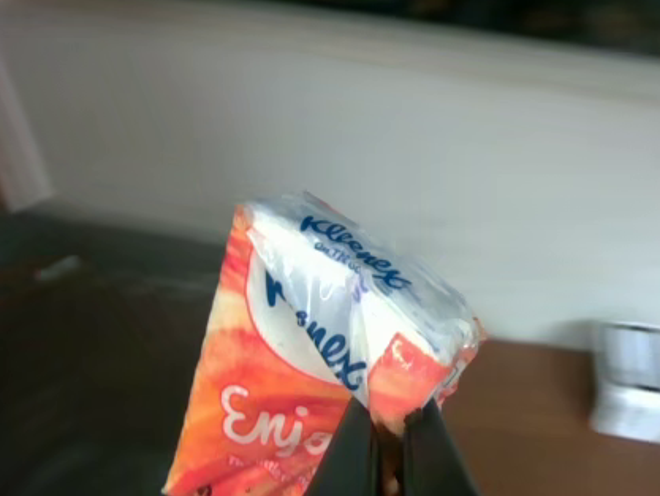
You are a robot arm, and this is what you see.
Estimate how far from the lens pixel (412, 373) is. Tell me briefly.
Maybe 7.8 cm.
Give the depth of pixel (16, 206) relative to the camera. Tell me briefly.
It's roughly 73.0 cm from the lens.
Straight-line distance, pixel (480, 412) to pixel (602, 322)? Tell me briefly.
Looks like 21.7 cm.
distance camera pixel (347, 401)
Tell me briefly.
Somewhere near 10.3 cm.
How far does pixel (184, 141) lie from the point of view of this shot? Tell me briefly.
That's 63.3 cm.
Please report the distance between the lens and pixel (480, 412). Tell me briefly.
I'd estimate 61.7 cm.
